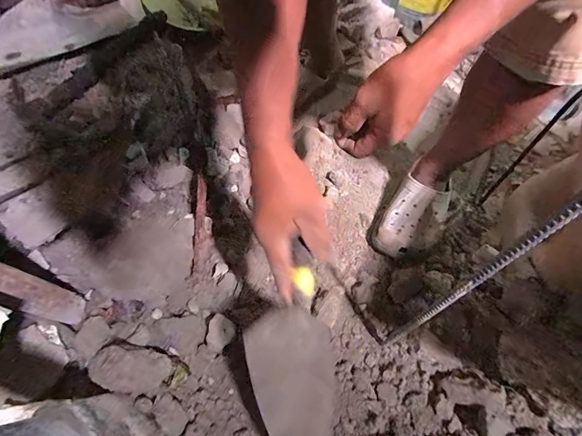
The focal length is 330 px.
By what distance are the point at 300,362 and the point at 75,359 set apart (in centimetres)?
31.6

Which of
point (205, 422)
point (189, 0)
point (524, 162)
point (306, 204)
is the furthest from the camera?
point (189, 0)

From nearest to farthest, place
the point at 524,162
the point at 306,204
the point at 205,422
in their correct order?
the point at 306,204 < the point at 205,422 < the point at 524,162

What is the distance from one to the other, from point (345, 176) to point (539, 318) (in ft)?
1.385

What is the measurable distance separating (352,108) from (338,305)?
0.347 metres

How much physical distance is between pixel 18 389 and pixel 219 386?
0.244 metres

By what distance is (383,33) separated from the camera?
3.367 feet

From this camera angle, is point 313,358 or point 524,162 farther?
point 524,162

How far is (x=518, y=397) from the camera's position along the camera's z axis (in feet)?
1.439

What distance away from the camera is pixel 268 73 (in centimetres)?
30.1

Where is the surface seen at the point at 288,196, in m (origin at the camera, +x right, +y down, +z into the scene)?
(-0.002, -0.021, 0.313)

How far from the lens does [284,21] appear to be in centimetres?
30.0

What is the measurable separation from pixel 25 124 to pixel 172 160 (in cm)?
24.0

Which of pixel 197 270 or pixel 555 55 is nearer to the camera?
pixel 555 55

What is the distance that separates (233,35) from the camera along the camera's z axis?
826 millimetres

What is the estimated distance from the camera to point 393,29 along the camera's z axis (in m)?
1.027

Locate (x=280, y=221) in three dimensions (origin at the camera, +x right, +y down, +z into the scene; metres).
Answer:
(-0.010, 0.003, 0.317)

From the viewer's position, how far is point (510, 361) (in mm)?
466

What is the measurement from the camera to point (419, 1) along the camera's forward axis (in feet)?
3.219

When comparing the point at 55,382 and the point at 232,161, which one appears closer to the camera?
the point at 55,382

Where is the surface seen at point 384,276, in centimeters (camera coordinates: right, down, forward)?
(17.3, 10.7, 60.9)

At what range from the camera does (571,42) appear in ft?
1.047

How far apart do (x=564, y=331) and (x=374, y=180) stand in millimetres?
415
